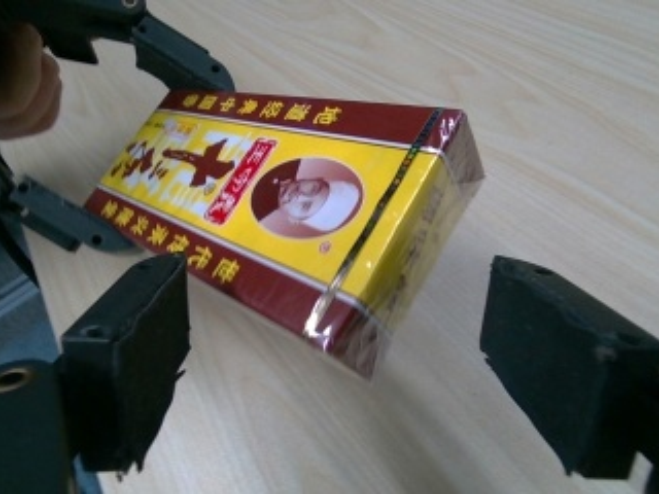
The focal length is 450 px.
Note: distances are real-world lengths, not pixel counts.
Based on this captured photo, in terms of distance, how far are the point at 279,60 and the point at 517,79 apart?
15.0 centimetres

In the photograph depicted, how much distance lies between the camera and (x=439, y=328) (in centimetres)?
17.5

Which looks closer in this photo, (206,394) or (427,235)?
(427,235)

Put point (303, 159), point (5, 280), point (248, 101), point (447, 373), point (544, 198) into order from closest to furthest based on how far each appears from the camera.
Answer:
1. point (303, 159)
2. point (248, 101)
3. point (447, 373)
4. point (544, 198)
5. point (5, 280)

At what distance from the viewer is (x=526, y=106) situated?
0.229m

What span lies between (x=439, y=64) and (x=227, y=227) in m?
0.200

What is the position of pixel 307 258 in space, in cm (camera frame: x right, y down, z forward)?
(-0.5, 0.2, 9.5)

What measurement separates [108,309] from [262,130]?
0.071 metres

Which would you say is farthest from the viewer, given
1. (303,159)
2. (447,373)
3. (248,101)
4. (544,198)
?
(544,198)

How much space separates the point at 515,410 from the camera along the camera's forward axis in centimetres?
15.4

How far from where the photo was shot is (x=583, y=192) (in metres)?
0.195

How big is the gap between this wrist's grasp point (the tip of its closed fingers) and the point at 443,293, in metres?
0.085

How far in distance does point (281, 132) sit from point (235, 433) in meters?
0.115

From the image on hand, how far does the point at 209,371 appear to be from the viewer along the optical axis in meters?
0.184

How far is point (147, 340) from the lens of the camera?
0.072m

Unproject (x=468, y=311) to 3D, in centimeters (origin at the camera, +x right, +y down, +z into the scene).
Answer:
(5.3, 2.5, 17.7)

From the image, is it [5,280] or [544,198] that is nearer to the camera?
[544,198]

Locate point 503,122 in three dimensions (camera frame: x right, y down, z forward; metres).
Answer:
(0.084, -0.061, 0.226)

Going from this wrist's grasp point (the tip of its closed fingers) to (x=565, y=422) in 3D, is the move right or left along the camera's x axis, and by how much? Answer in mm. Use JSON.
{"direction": "right", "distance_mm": 40}

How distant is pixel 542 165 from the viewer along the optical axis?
20.7cm

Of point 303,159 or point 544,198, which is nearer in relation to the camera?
point 303,159

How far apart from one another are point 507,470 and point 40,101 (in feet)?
0.754

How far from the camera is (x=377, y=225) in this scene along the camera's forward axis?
92 mm

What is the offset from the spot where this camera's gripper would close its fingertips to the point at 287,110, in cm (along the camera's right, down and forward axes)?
(-1.1, -4.4, 1.0)

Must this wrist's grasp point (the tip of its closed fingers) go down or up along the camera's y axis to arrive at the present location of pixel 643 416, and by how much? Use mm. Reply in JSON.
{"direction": "down", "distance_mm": 19}

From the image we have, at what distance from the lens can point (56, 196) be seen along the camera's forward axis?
5.18 inches

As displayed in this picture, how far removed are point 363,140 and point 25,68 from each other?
6.04 inches
